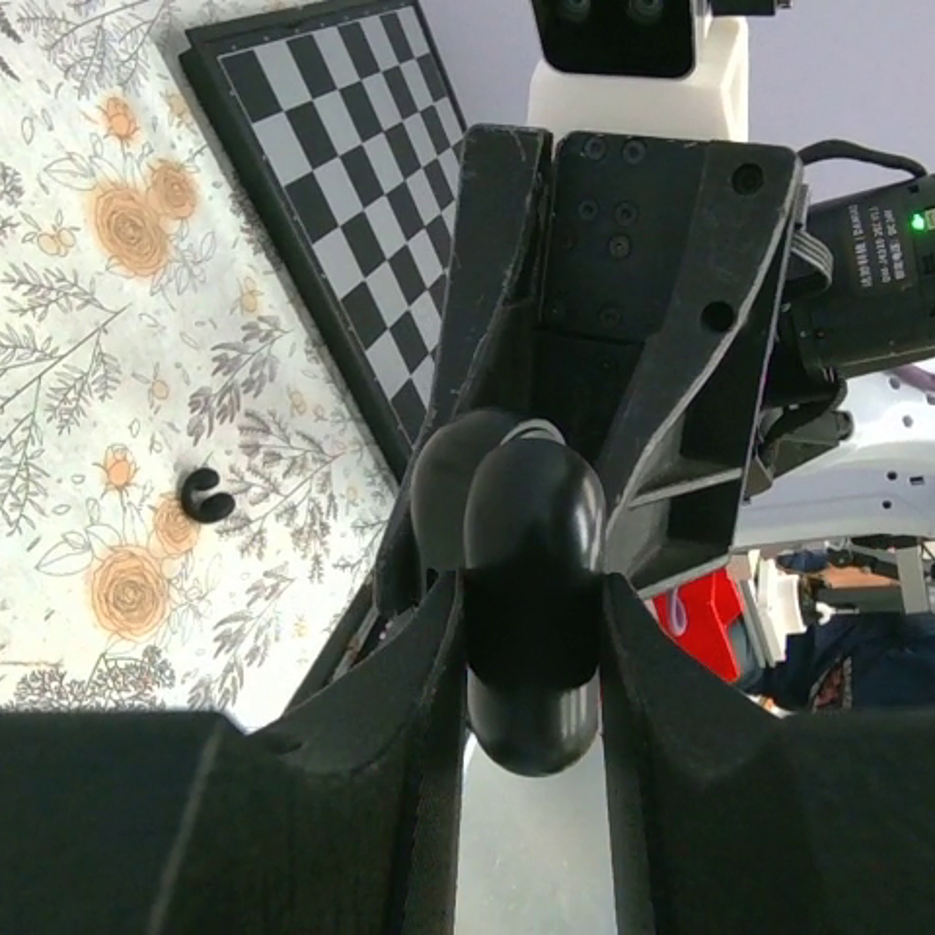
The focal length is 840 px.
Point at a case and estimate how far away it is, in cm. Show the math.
Pixel: (532, 585)
Edges: (528, 776), (534, 437)
Size in the image = sqrt((534 - 528)^2 + (776 - 437)^2) = 339 px
Actual size ≈ 5.8 cm
Depth = focal length * actual size / size in the image = 840 * 5.8 / 339 = 14.4 cm
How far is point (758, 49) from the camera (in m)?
0.68
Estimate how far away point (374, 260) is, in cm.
55.3
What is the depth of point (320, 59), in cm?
53.3
